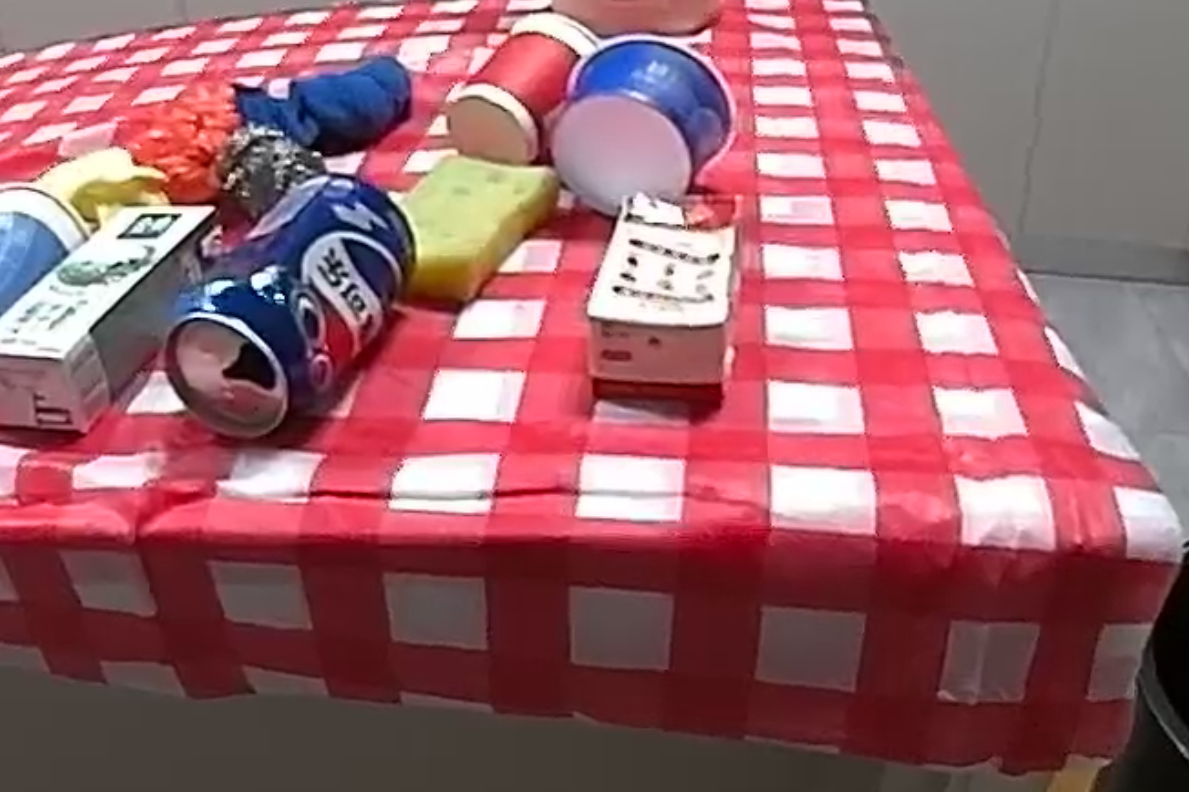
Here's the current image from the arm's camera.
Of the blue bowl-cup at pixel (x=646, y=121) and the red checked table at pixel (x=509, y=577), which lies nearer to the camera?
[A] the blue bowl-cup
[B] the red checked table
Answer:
B
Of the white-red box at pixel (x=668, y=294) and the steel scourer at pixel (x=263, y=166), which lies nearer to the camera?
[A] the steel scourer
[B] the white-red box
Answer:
B
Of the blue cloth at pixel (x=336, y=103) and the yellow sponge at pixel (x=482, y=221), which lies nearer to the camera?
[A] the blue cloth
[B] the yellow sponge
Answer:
B
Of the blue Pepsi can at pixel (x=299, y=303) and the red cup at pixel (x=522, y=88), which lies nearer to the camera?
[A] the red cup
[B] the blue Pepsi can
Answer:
B
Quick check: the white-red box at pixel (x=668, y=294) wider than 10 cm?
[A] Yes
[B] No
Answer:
B
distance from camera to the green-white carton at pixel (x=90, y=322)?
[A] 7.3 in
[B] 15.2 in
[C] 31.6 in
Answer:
B
